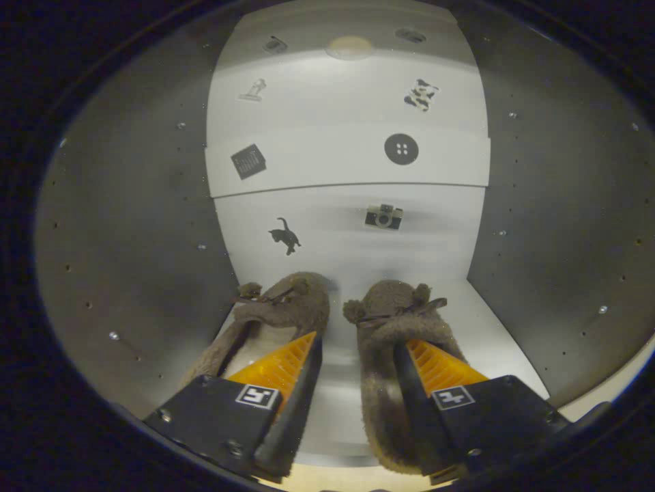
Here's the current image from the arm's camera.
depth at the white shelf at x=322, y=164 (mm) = 216
